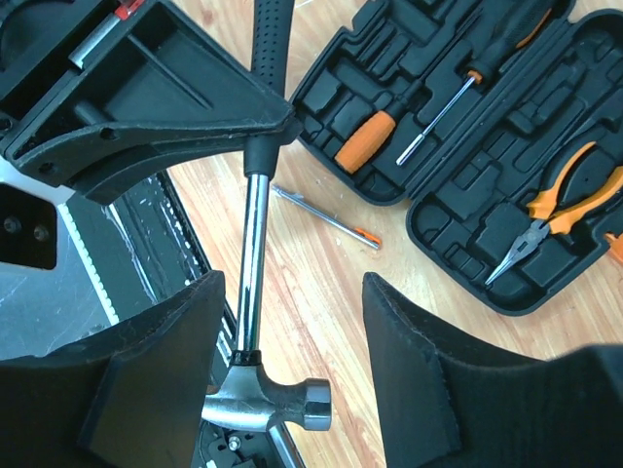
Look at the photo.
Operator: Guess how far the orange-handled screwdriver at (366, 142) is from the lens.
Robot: Depth: 34.7 cm.
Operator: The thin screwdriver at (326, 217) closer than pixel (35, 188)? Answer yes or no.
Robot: no
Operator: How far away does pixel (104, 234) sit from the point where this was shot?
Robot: About 43.1 cm from the camera.
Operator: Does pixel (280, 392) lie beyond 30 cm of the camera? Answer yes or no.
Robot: no
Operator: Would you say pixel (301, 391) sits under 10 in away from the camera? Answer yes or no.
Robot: yes
